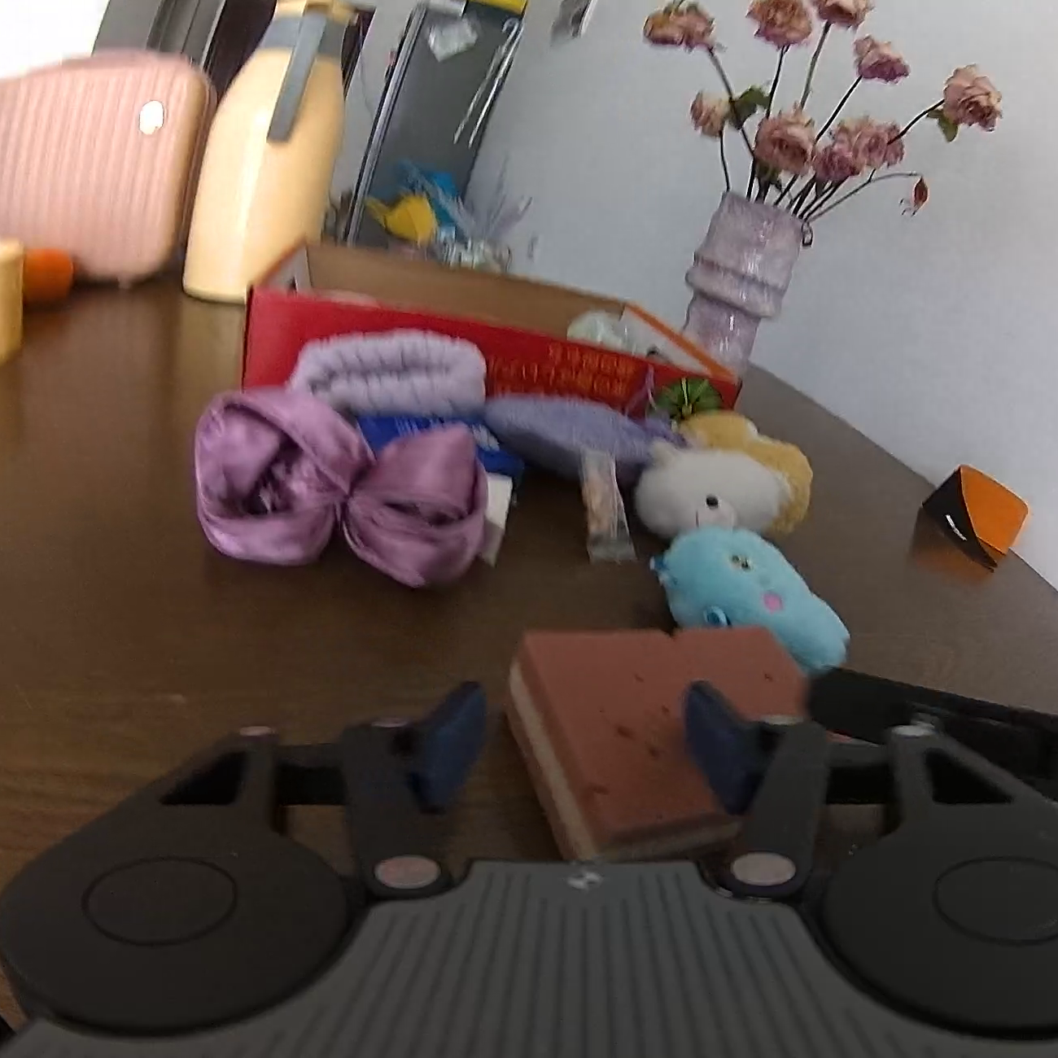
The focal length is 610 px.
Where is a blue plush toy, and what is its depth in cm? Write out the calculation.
Location: (720, 574)
Opposite edges: (658, 556), (845, 627)
Size in pixels = sqrt((845 - 658)^2 + (627 - 556)^2) = 200 px
Actual size ≈ 8.7 cm
Distance = focal length * actual size / size in pixels = 610 * 8.7 / 200 = 26.5 cm
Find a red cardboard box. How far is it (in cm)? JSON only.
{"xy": [290, 313], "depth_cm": 29.7}
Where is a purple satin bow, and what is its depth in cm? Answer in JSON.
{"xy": [281, 468], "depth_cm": 20.8}
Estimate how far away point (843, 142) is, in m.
0.550
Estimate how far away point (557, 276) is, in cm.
175.0
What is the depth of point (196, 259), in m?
0.447
